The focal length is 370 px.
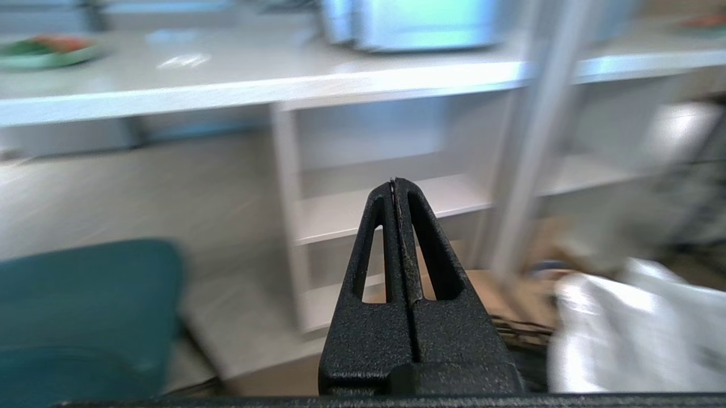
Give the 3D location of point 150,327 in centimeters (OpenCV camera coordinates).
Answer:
(-30.4, 17.2, 51.2)

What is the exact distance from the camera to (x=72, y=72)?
0.657 metres

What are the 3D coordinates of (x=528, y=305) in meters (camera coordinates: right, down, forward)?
(0.452, 0.277, 1.014)

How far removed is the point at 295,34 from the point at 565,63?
670mm

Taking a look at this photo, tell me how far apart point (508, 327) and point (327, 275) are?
61.3 cm

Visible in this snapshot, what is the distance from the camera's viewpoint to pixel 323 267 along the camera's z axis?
128.4 centimetres

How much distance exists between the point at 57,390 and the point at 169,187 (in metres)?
1.748

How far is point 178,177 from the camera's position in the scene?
1949 mm

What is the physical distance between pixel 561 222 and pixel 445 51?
68.5 cm

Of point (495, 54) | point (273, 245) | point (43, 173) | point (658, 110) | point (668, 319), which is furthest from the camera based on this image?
point (43, 173)

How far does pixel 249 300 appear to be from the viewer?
51.12 inches

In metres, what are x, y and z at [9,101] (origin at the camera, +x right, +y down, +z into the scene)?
(-0.531, -0.156, 0.540)

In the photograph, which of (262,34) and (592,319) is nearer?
(592,319)

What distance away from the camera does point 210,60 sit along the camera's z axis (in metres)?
0.747

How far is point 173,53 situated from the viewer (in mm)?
785

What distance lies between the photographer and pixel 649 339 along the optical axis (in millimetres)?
609

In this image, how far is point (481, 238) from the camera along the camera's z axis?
1101 mm

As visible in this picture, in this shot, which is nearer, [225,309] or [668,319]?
[668,319]

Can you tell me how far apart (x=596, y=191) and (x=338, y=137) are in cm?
93.9

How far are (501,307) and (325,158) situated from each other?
676mm

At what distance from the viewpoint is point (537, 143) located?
845 mm

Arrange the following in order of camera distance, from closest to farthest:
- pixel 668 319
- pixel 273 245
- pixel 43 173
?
pixel 668 319 < pixel 273 245 < pixel 43 173
